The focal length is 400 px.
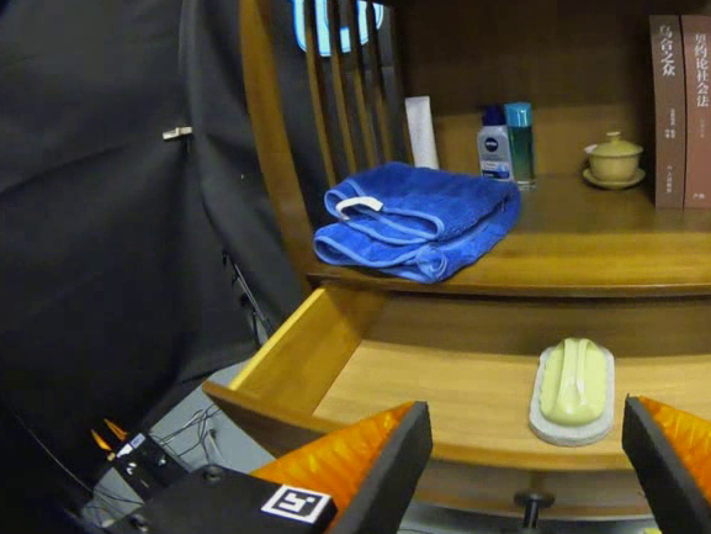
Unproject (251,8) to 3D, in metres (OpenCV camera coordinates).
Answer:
(-0.142, -0.279, 0.322)

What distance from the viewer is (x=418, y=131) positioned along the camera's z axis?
1.858 feet

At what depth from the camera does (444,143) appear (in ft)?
2.082

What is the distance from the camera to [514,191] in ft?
1.388

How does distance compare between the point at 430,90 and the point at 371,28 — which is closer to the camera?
the point at 371,28

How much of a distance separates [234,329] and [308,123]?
0.916 m

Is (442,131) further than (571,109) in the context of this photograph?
Yes

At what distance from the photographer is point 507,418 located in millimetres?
314

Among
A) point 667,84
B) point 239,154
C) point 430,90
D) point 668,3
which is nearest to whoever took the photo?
point 667,84

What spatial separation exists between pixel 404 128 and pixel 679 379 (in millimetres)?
540

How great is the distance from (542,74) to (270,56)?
0.397 meters

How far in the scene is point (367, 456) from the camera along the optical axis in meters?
0.113

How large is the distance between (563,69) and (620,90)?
0.093m

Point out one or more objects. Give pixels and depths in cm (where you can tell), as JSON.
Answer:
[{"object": "soap", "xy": [574, 382]}, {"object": "countertop", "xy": [616, 253], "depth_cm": 31.1}, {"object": "drawer", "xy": [468, 370], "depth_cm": 38.2}]

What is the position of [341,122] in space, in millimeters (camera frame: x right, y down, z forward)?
(-29, -205, 492)

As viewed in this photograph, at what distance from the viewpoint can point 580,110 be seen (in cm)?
48.4

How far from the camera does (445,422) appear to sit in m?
0.336

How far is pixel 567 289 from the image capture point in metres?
0.296
